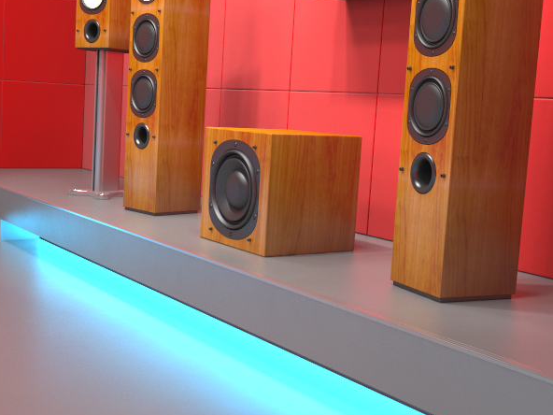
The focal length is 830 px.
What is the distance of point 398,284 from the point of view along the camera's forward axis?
213 cm

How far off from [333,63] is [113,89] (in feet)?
3.46

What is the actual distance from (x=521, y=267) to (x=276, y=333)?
81 centimetres

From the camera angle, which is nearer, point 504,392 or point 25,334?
point 504,392

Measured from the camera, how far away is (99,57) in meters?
3.53

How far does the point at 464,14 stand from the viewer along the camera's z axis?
6.22 feet

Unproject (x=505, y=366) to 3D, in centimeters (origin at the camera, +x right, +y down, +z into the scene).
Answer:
(41, 29, 152)

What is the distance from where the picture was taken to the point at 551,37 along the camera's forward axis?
2.35 m

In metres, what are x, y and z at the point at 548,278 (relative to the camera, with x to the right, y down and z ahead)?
(0.76, 0.20, 2.38)

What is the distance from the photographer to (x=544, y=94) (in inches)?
93.3

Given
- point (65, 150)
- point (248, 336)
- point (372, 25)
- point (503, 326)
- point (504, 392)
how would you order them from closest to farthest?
point (504, 392), point (503, 326), point (248, 336), point (372, 25), point (65, 150)

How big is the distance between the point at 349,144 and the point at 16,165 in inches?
108

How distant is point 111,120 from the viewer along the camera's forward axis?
3.60 metres

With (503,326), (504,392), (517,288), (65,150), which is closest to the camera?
(504,392)

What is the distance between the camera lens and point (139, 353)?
2.24 m

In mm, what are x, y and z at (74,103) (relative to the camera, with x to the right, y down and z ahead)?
(-1200, -618, 4851)

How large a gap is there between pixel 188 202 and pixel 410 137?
53.0 inches

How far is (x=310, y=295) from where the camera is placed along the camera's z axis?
196 centimetres

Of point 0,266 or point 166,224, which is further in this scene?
point 0,266

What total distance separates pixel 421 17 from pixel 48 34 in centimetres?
319

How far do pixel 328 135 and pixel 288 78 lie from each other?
33.4 inches

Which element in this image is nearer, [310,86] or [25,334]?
[25,334]

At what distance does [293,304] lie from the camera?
2.02 m
